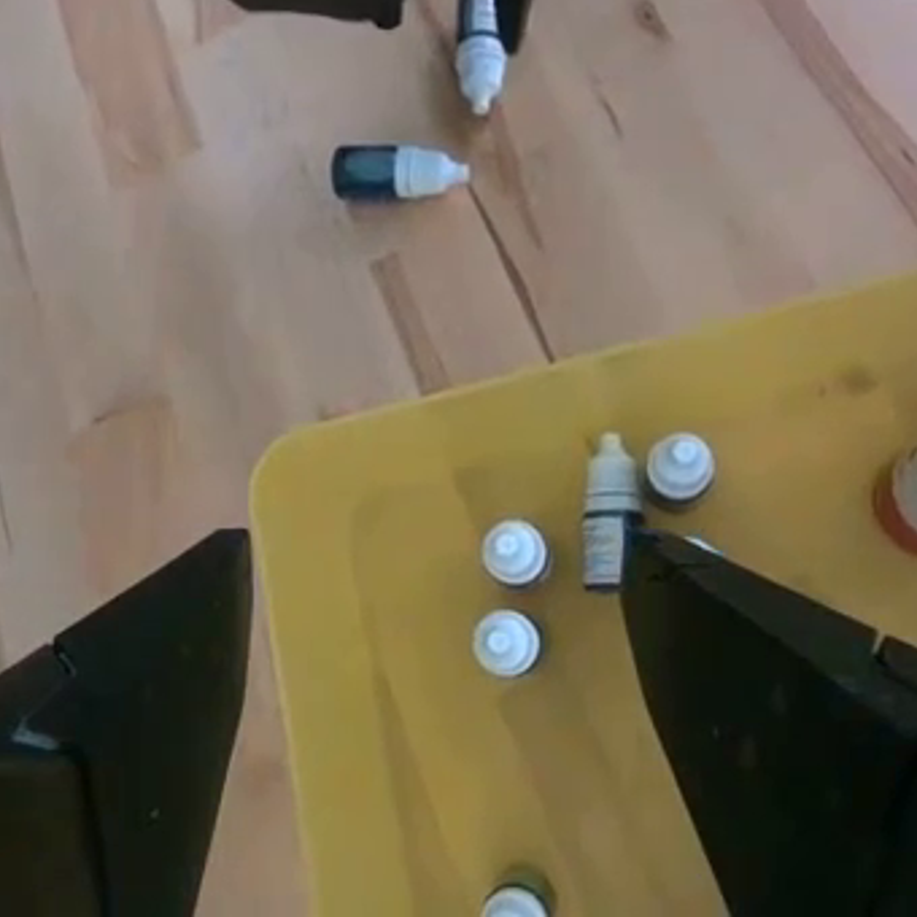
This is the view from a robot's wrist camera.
To move the tiny white-capped vial at <681, 457> farther from the frame's centre, would a left or right pan of the camera help?
A. right B. left
B
If the small dark-capped vial at <381, 173> were turned to face toward the tiny white-capped vial at <681, 457>, which way would it face in the image, right or left?
A. left B. right
B
